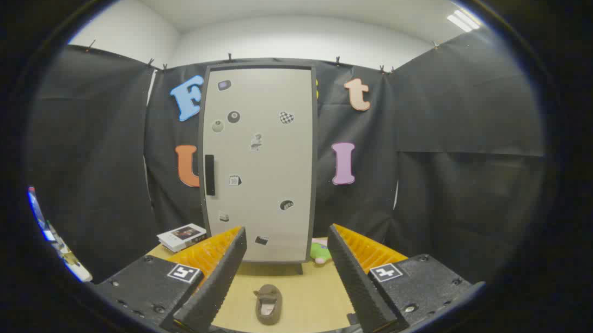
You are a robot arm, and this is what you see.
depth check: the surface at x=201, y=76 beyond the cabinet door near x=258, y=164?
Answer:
yes
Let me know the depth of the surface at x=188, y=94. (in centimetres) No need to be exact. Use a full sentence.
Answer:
The camera is separated from the surface at x=188, y=94 by 97 centimetres.
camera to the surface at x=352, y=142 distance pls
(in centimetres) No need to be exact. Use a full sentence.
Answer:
In camera coordinates, the surface at x=352, y=142 has a depth of 113 centimetres.
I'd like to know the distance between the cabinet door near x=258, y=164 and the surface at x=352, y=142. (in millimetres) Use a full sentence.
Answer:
The surface at x=352, y=142 lies at a distance from the cabinet door near x=258, y=164 of about 773 millimetres.
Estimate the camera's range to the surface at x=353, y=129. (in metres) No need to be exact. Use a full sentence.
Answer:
Measured from the camera, the surface at x=353, y=129 is 1.13 metres away.
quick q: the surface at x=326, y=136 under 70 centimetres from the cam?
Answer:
no
